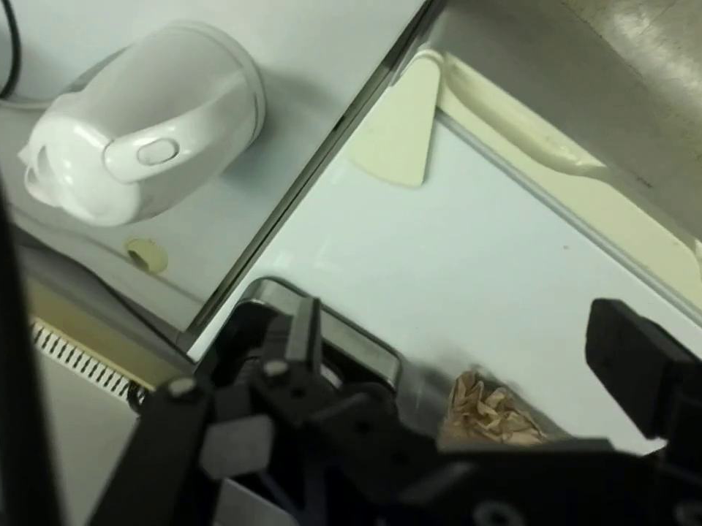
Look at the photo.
In this image, the depth of pixel column 88, row 141 is roughly 455 millimeters.
For pixel column 235, row 416 versus pixel column 139, row 261, the deeper object is pixel column 139, row 261.
Out of pixel column 228, row 437 and pixel column 462, row 60, the one further from the camera is pixel column 462, row 60.
Pixel column 575, row 429 sits 590 millimeters from the camera.
The scene depth at pixel column 237, row 96 is 564 millimeters.
